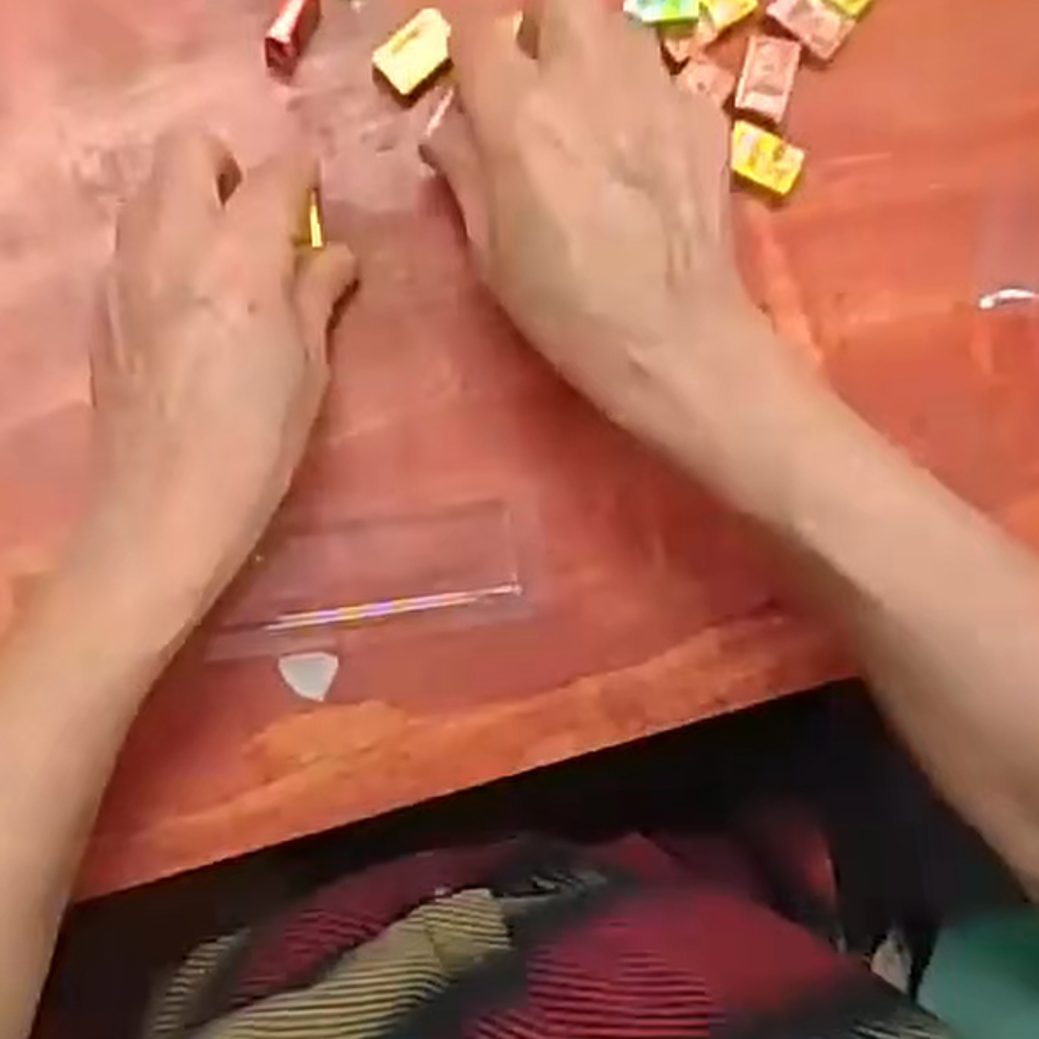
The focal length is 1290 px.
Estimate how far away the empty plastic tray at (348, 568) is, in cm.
40.9
